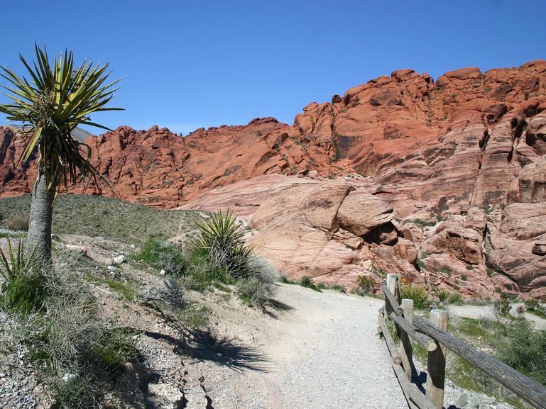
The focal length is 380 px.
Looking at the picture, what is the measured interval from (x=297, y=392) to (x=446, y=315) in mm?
2910

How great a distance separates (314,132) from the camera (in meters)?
68.0

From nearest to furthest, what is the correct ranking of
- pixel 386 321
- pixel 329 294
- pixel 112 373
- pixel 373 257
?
pixel 112 373, pixel 386 321, pixel 329 294, pixel 373 257

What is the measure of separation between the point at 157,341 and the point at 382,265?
63.8 feet

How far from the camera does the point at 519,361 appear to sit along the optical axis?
785 centimetres

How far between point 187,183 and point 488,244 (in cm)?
5151

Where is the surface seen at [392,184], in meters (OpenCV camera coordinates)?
(12.44, -2.06, 39.49)

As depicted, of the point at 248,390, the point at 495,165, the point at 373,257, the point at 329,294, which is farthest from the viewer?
the point at 495,165

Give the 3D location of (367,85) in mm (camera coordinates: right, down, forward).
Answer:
(16942, -21360, 68543)

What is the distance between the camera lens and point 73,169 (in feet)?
21.3

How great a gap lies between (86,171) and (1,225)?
10.3 m

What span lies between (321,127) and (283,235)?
154ft

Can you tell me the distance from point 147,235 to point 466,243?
2274 centimetres

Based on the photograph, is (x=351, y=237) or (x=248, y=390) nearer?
(x=248, y=390)

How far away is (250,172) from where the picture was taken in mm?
55974

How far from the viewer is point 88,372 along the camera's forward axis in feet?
14.5

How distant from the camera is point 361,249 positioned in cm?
2397

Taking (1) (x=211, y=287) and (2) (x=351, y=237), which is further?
(2) (x=351, y=237)

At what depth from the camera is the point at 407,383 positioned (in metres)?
6.44

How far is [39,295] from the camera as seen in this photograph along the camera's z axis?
5.24 meters

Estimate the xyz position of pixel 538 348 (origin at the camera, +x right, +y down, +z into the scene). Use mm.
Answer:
(5498, 2983, 7797)

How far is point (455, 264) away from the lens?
2644 centimetres

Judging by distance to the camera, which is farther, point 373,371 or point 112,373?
point 373,371
